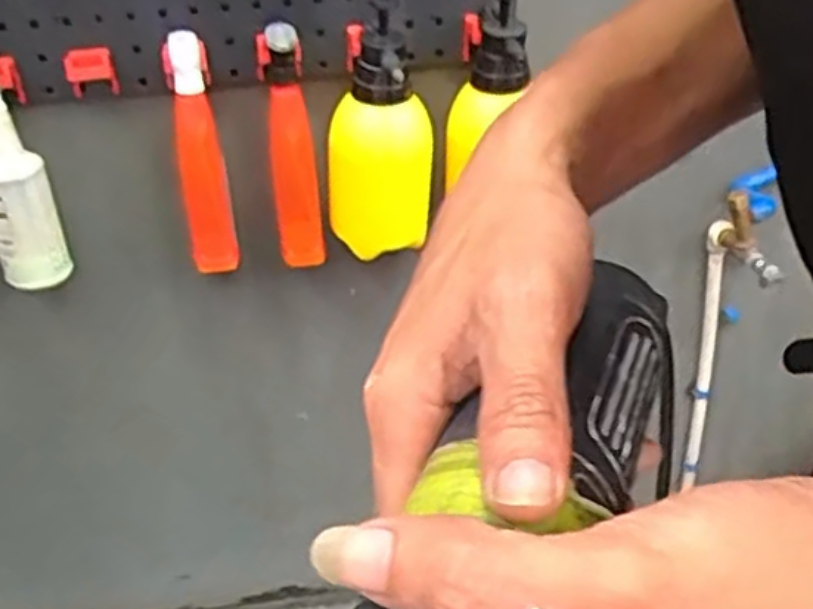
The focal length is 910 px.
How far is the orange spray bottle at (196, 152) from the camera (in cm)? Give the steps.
Opposite edges: (177, 30), (219, 275)
Actual span ≈ 30.8 cm
Apparent span = √((219 - 177)² + (275 - 30)²) = 249 px
Depth = focal length · actual span / apparent span = 910 · 30.8 / 249 = 112.6 cm
